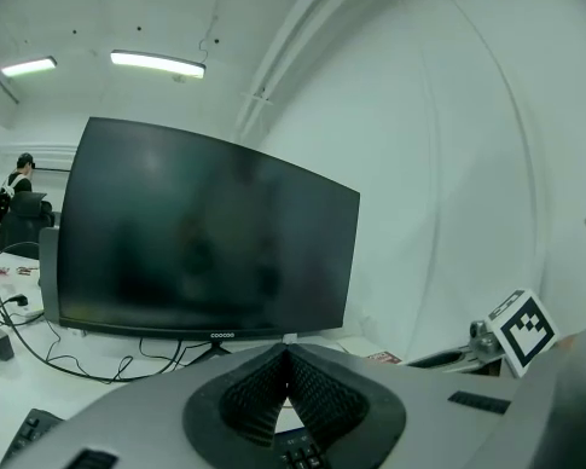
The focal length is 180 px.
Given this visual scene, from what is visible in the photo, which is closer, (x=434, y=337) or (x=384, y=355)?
(x=434, y=337)

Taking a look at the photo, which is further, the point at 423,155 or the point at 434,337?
the point at 423,155

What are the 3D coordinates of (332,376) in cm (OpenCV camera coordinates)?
(1.6, 5.5, 5.8)

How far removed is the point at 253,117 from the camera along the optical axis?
2.357m

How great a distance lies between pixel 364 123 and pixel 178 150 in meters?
0.920

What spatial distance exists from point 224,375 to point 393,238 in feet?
2.236

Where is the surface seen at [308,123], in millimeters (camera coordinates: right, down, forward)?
(136, -930, 1436)

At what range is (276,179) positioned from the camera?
1.125ft

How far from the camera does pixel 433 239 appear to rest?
1.603 ft

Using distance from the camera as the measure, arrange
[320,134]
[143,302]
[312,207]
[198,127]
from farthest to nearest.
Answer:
[198,127] → [320,134] → [312,207] → [143,302]

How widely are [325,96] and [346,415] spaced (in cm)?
169.7

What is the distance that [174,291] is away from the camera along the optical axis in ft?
0.824

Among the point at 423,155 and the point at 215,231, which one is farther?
the point at 423,155

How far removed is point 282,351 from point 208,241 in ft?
0.794

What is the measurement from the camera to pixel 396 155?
0.661 meters

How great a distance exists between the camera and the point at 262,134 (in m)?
2.785

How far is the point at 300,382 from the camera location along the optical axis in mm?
75

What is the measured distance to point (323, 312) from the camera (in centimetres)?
40.2

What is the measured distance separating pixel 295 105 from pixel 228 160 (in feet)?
6.540

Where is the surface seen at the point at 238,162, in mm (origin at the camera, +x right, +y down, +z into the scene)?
(-94, -128, 307)

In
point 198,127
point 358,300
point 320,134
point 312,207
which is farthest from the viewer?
point 198,127

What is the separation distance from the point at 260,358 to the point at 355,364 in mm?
45

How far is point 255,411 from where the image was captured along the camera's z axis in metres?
0.057
